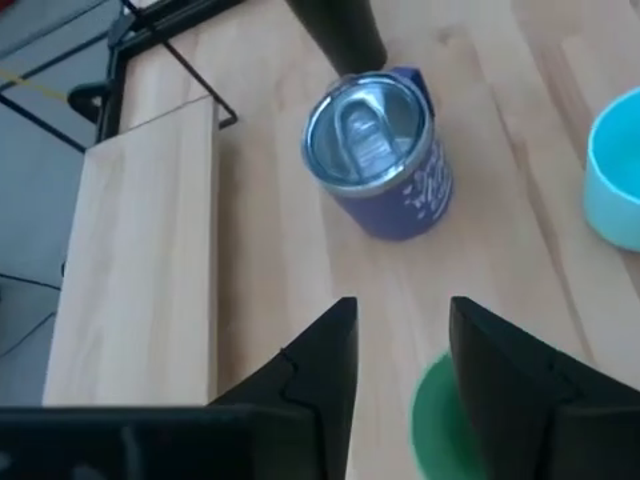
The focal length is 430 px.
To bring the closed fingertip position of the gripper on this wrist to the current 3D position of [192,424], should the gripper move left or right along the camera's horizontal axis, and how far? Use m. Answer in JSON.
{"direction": "left", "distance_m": 0.032}

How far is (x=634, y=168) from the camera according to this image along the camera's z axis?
0.300m

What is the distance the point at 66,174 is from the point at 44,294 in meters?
0.630

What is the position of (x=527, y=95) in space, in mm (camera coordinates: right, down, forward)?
(191, -134, 380)

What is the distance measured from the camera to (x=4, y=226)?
7.412 feet

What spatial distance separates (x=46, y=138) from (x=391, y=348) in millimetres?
2621

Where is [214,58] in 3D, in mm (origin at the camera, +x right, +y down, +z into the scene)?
(-144, -252, 616)

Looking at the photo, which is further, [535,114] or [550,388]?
[535,114]

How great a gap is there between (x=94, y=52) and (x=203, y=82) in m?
2.554

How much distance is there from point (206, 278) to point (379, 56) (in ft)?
0.948

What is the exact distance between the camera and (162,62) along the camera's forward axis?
2.184ft

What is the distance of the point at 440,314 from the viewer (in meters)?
0.343

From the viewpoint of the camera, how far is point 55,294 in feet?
6.128

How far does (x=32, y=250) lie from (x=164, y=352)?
2.040 metres

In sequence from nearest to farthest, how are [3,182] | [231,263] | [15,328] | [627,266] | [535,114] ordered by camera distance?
[627,266] → [535,114] → [231,263] → [15,328] → [3,182]

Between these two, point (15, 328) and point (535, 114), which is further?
point (15, 328)

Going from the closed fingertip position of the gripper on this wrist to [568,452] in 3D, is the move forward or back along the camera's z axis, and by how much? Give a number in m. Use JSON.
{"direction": "back", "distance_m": 0.056}

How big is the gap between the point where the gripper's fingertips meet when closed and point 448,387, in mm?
138

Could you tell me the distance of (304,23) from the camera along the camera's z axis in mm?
410

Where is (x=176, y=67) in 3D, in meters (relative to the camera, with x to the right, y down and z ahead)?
(-0.203, -0.248, 0.645)

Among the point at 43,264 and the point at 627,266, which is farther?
the point at 43,264

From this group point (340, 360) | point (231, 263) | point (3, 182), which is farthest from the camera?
point (3, 182)

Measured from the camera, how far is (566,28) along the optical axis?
0.386 m

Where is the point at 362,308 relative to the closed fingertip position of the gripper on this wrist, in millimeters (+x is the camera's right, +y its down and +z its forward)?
(16, 40, 269)

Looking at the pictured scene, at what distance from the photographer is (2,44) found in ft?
10.456

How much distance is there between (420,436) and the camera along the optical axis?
207mm

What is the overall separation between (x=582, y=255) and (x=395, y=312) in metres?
0.154
